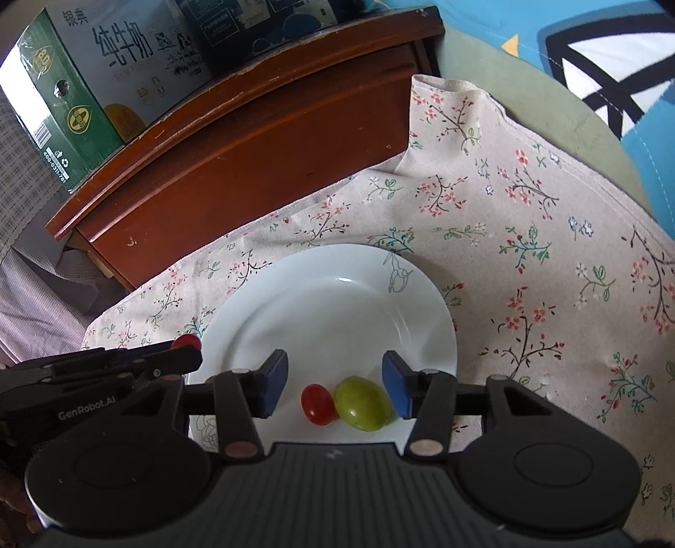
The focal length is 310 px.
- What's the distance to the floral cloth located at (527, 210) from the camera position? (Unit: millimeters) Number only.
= 200
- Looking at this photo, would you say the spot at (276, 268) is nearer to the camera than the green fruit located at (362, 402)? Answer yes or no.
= No
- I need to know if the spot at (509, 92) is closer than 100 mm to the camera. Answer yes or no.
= No
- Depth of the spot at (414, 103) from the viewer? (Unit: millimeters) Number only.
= 233
